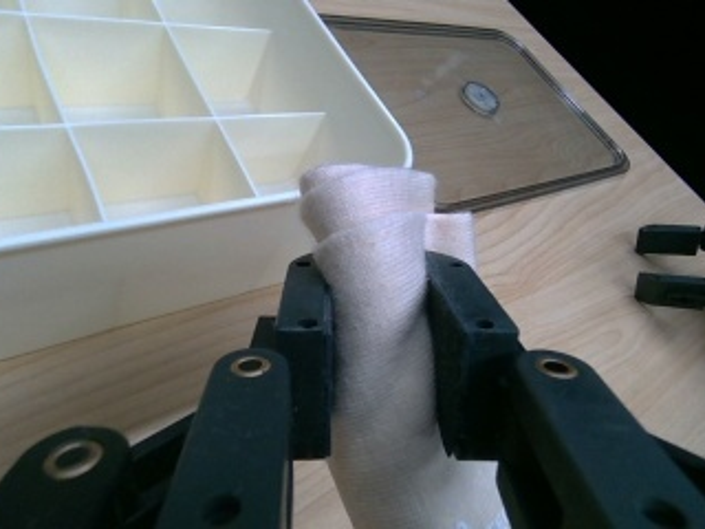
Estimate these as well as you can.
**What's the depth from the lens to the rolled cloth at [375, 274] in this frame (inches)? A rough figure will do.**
The depth is 3 inches.

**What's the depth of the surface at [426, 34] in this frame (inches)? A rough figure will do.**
The depth is 18 inches.

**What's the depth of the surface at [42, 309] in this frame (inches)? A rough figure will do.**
The depth is 6 inches.

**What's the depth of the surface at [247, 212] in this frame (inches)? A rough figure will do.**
The depth is 6 inches.

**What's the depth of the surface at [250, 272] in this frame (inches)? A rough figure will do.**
The depth is 8 inches.

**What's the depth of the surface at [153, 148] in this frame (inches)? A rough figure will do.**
The depth is 7 inches.

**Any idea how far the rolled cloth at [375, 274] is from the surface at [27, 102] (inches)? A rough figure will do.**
approx 8 inches

